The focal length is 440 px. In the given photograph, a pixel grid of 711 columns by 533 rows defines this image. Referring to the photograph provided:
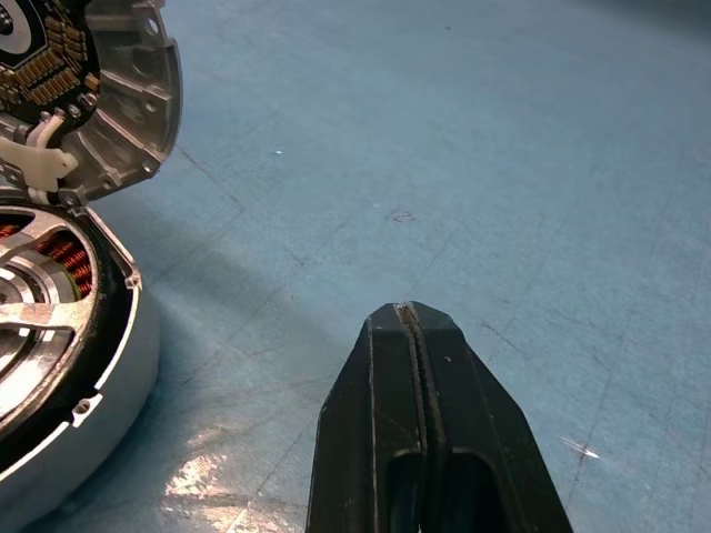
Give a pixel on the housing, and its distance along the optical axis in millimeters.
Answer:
(66, 365), 99 millimeters

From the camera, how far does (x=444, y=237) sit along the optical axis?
17.5 cm

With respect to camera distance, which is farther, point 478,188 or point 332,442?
point 478,188

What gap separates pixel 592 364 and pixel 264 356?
0.108 meters

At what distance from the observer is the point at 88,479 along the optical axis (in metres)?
0.115

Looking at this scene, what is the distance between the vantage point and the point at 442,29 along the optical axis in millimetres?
289

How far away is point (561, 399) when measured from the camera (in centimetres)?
13.7

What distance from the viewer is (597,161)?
0.212 meters

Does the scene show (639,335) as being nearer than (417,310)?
No

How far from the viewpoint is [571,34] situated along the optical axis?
0.296m

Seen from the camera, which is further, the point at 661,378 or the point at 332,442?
the point at 661,378

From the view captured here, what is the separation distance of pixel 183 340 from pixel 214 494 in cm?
4.9

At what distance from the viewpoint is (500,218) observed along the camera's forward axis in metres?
0.183

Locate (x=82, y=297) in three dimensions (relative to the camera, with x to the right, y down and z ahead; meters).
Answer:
(-0.071, 0.008, 0.115)

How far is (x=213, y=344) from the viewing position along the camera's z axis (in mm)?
141

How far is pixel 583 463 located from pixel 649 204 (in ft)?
0.425

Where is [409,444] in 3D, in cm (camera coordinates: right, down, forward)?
(0.8, 2.5, 6.0)

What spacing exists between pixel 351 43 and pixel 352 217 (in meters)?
0.150
